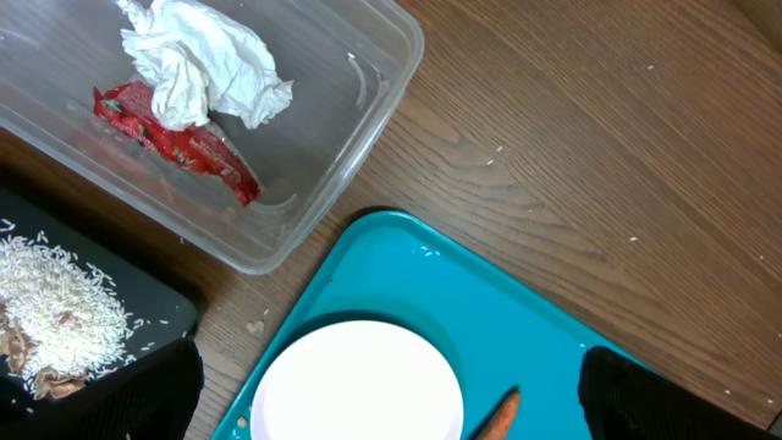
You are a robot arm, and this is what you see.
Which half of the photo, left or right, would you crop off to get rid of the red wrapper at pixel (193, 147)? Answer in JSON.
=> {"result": "left"}
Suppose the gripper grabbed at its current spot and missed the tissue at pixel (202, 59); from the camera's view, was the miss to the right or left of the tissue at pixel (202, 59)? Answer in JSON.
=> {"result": "right"}
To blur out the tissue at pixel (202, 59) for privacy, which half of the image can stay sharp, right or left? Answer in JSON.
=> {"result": "right"}
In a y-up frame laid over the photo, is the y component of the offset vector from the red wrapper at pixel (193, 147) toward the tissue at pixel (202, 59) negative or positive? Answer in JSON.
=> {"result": "positive"}
